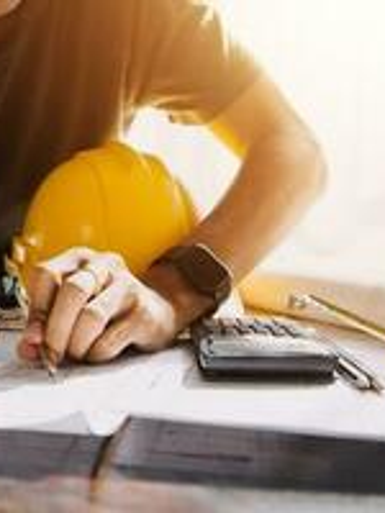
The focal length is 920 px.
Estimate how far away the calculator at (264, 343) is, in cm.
60.7
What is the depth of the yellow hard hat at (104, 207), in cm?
84.6
